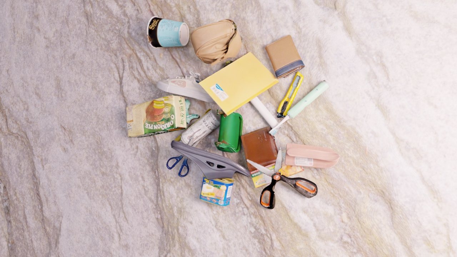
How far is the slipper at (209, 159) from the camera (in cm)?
101.7
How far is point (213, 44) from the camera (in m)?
0.961
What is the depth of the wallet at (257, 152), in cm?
99.7
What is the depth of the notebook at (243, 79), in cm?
101.1
